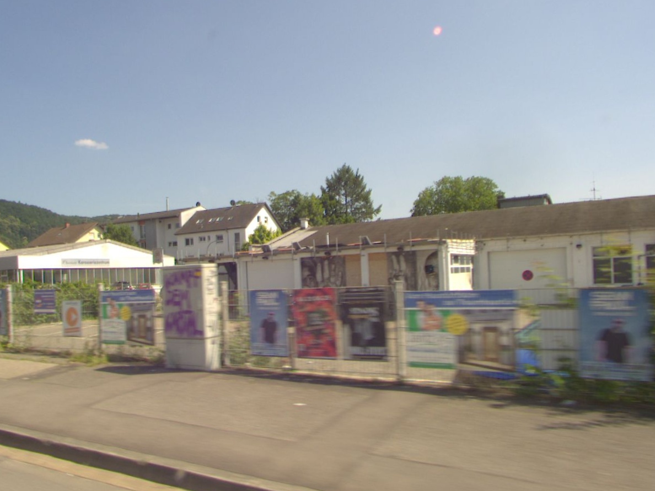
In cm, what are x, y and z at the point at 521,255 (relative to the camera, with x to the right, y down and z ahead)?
(1069, 61, 3174)

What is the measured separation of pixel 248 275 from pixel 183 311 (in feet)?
76.7

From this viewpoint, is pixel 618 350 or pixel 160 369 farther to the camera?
pixel 160 369

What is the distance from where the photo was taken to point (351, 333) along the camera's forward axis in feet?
21.8

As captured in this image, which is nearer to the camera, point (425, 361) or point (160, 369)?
point (425, 361)

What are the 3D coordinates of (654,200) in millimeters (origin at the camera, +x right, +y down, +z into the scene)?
(19259, -2469, 35159)

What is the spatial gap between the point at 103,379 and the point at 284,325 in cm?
252

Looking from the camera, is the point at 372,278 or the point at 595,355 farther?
the point at 372,278

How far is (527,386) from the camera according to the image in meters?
7.09

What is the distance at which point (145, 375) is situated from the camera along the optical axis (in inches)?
276

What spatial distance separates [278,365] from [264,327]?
27.9 inches

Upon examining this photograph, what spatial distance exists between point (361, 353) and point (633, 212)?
103 ft

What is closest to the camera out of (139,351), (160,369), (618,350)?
(618,350)

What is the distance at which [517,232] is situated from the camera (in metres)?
32.3

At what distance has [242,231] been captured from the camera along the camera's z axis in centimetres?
7831

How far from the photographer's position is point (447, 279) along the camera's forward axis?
2559 cm

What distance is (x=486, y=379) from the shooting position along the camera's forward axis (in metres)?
5.93

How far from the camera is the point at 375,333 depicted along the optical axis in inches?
256

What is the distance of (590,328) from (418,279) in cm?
2075

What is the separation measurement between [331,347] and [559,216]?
3183 cm

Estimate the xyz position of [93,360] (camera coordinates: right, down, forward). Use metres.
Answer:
(-3.61, 1.70, 7.90)

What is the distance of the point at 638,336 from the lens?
5.49 m

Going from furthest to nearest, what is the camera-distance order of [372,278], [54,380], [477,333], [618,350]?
[372,278], [54,380], [477,333], [618,350]
